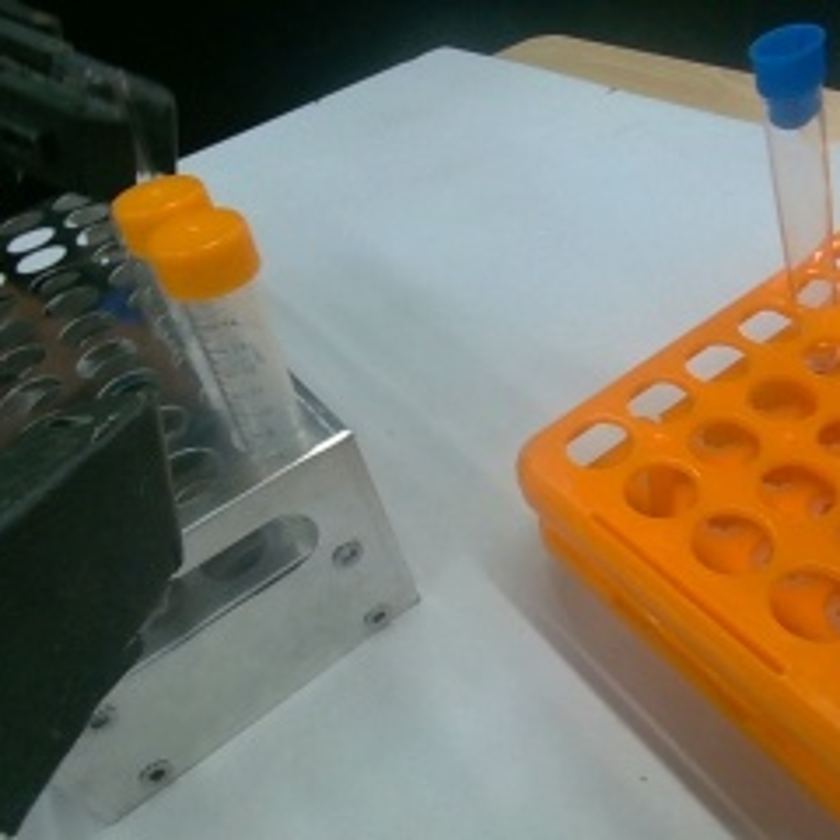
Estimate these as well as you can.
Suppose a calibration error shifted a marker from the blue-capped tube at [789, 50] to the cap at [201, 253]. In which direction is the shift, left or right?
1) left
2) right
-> 1) left
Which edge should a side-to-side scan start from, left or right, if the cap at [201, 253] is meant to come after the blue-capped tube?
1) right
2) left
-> 1) right
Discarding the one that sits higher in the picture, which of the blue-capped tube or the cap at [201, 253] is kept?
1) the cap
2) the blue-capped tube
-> 1) the cap
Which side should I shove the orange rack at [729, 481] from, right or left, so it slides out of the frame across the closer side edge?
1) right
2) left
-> 2) left
